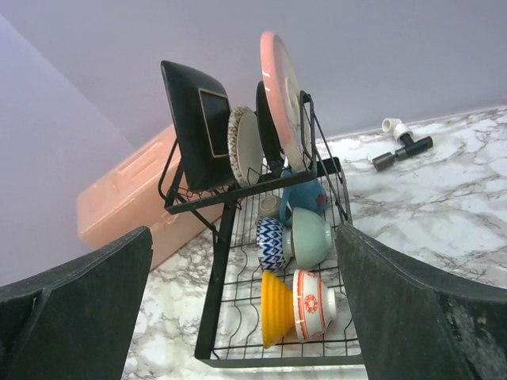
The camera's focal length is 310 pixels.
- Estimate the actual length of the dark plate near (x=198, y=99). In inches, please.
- 7.1 inches end to end.
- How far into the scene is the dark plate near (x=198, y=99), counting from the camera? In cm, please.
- Close to 45.3 centimetres.
